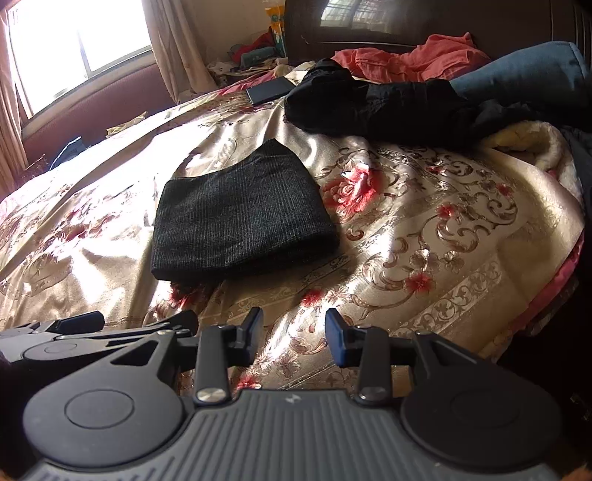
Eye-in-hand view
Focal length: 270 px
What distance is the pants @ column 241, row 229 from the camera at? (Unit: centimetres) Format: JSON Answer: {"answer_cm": 32.6}
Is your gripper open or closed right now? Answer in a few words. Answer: It is open.
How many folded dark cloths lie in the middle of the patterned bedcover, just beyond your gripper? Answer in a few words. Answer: Just one.
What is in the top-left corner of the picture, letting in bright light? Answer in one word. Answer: Window
